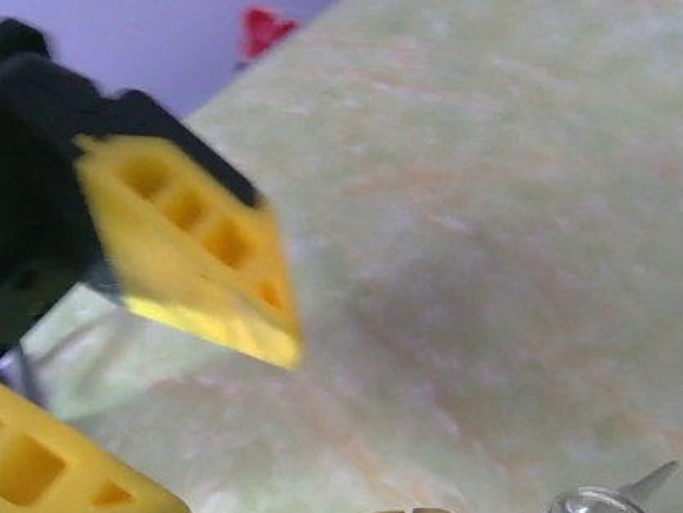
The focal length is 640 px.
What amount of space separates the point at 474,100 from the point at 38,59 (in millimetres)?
324

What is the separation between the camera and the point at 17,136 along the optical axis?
0.491ft

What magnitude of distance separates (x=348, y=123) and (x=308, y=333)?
0.587 feet

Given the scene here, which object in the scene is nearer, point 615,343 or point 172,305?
point 172,305

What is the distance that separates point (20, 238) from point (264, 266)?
0.067m

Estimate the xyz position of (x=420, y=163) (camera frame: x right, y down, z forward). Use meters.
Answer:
(0.051, -0.060, 0.414)

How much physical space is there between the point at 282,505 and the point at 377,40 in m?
0.375

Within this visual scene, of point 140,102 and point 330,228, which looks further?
point 330,228

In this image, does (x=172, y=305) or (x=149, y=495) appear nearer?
(x=149, y=495)

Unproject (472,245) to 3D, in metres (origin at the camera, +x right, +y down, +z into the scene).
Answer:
(0.074, -0.006, 0.353)

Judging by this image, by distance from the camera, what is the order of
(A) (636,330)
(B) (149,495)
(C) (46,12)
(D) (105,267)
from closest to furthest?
(B) (149,495) < (D) (105,267) < (A) (636,330) < (C) (46,12)

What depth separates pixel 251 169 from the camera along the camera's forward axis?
0.491 meters

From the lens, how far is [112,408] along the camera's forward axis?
398 mm

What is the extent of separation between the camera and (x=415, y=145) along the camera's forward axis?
1.403 feet

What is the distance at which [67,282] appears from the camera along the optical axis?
0.616 feet

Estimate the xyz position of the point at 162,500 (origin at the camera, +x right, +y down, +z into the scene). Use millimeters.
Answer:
(-33, 46, 119)

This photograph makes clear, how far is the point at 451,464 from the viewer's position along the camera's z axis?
281 millimetres

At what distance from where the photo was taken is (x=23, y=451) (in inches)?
4.58

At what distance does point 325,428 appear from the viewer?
322 mm

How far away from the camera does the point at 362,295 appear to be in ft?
1.202

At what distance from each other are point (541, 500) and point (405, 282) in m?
0.144

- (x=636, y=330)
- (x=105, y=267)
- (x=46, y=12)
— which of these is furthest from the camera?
(x=46, y=12)

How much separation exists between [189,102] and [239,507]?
46.6 cm
